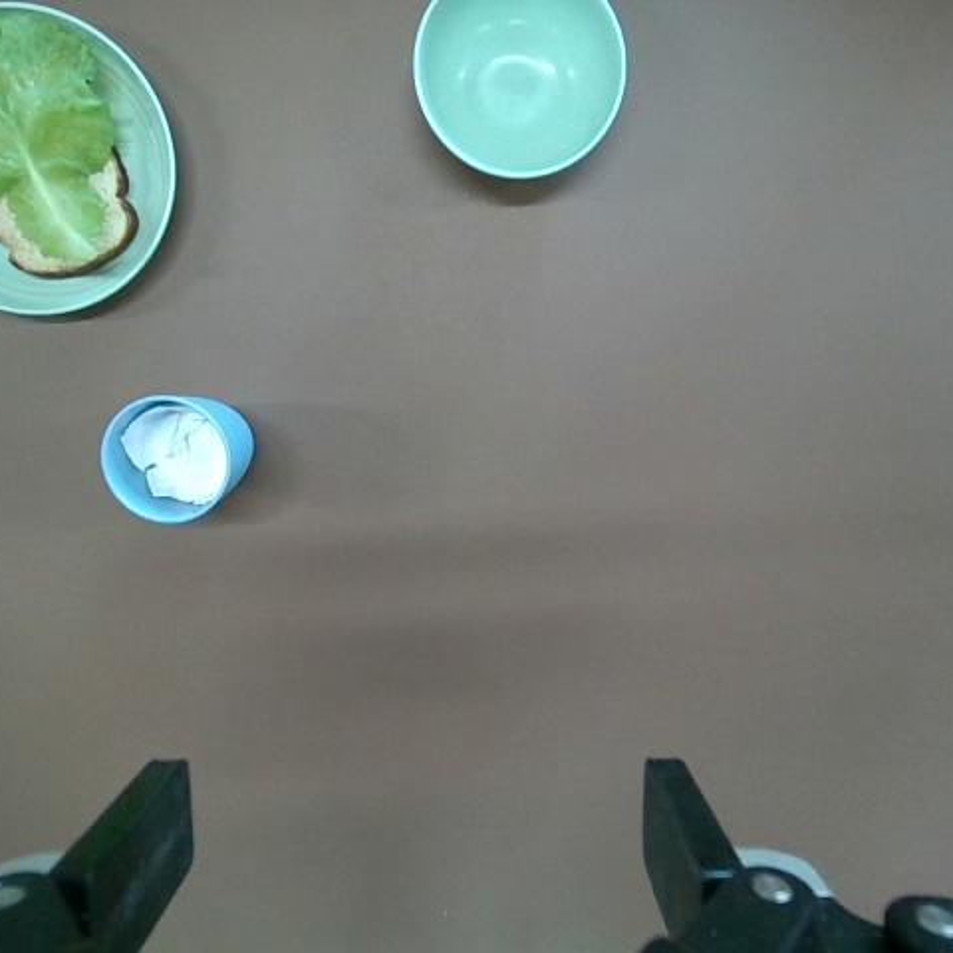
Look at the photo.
If you want to line up with the cup @ 126,477, is it a left or a right move?
Answer: left
For alignment with the cup @ 126,477, how much vertical motion in the tool frame does the gripper need, in centimetres? Round it.
Answer: up 4 cm
What forward advance puts the fingertips level with the cup @ 126,477, in centimetres? Round it.
Answer: ~33 cm
